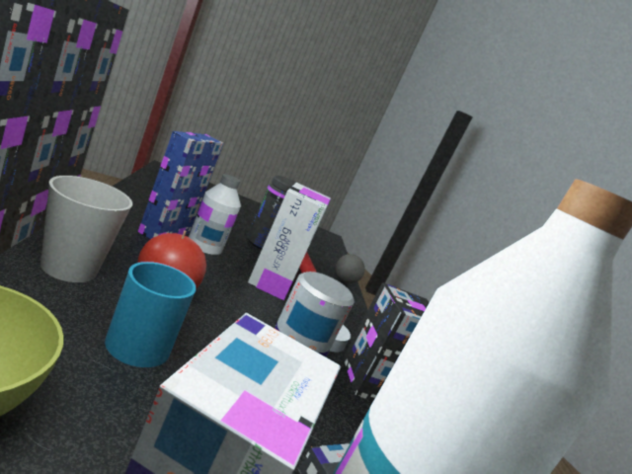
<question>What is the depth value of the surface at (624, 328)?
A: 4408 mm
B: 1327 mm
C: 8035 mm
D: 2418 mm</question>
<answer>D: 2418 mm</answer>
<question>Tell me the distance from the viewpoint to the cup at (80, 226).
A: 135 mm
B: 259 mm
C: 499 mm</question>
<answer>C: 499 mm</answer>
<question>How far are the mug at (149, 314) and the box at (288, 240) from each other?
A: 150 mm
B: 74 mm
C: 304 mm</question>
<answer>C: 304 mm</answer>
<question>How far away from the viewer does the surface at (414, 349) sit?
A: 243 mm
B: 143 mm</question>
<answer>A: 243 mm</answer>
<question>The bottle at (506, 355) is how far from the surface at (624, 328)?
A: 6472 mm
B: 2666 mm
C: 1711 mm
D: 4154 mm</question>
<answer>B: 2666 mm</answer>
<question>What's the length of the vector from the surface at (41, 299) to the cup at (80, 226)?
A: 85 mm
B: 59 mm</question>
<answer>A: 85 mm</answer>
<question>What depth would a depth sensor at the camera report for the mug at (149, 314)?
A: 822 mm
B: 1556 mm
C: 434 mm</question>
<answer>C: 434 mm</answer>
